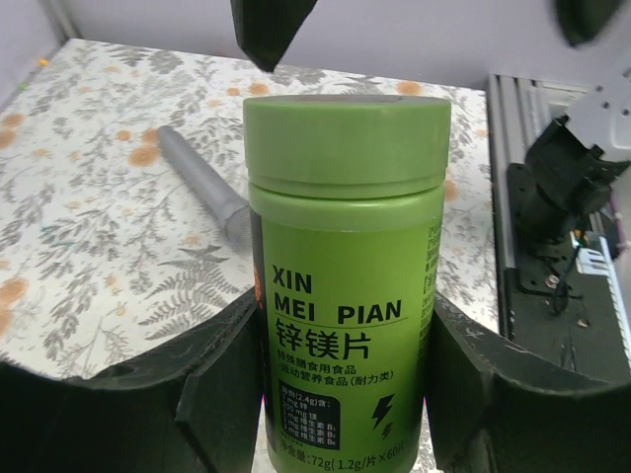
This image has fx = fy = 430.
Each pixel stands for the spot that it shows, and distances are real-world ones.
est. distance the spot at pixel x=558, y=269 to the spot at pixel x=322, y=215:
475mm
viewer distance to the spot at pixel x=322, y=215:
88mm
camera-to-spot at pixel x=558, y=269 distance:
469mm
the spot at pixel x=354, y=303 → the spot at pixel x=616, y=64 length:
399mm
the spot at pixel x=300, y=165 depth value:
86mm
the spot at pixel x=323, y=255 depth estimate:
91mm
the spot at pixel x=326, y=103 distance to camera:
87mm
